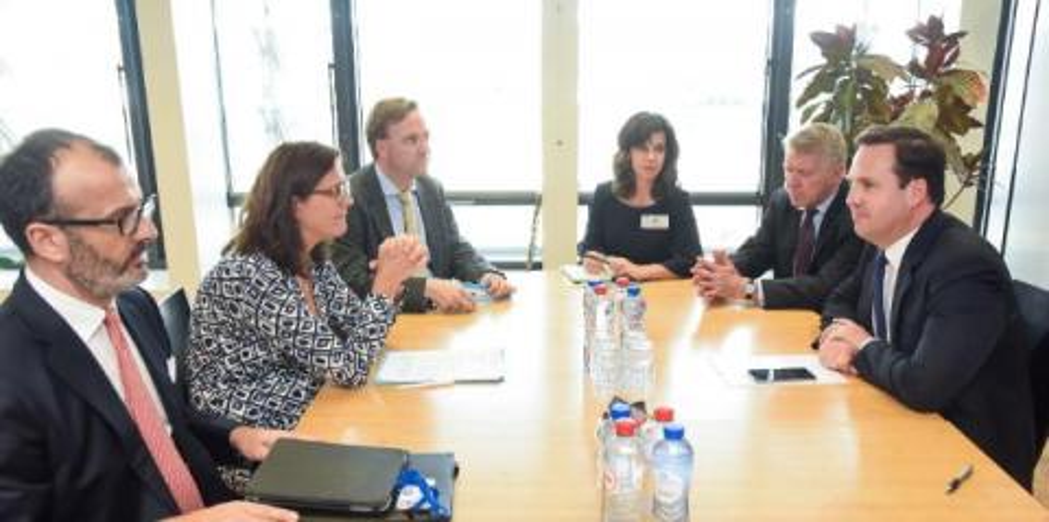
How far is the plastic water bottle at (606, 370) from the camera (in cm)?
186.5
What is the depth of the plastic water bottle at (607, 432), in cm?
130.0
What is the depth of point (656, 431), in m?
1.336
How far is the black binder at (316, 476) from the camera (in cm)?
131.6
